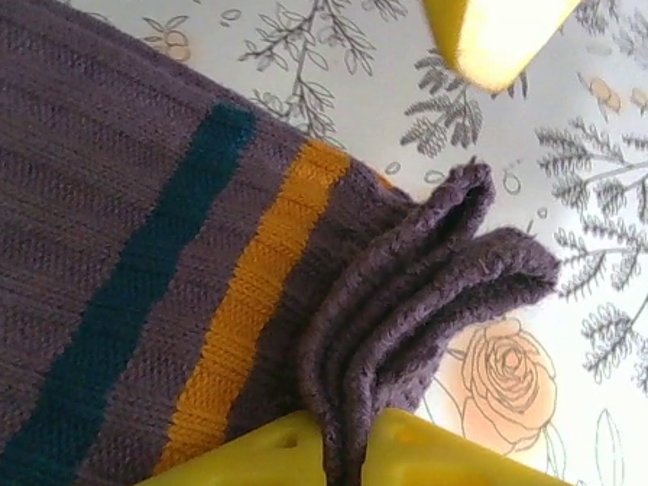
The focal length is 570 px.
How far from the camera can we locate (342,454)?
0.08 m

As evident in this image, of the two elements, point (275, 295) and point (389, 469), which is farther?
point (275, 295)

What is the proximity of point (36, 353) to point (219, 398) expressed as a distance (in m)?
0.03

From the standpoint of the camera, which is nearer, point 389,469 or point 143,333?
point 389,469

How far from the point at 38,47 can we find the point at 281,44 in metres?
0.06

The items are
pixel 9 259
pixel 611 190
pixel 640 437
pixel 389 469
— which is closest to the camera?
pixel 389 469

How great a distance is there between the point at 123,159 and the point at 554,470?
0.365ft

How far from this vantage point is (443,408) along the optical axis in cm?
11.8

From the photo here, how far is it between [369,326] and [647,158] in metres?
0.15

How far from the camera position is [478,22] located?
7.5 centimetres

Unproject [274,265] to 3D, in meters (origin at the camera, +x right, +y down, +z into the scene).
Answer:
(-0.009, 0.004, 0.105)

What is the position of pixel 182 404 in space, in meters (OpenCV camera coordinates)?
(-0.022, 0.026, 0.090)

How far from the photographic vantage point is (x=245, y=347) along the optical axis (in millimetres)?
97

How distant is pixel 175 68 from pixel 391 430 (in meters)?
0.09

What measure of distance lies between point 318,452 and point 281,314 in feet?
0.10

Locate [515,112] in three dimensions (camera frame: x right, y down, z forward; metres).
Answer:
(0.058, -0.040, 0.169)

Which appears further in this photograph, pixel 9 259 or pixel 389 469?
pixel 9 259

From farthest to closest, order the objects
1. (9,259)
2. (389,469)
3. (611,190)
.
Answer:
(611,190), (9,259), (389,469)

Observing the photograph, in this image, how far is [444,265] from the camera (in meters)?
0.10

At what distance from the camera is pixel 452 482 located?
0.234 ft

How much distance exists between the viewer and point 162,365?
9.2cm

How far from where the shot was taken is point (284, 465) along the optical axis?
0.07 metres

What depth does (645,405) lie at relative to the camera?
141mm
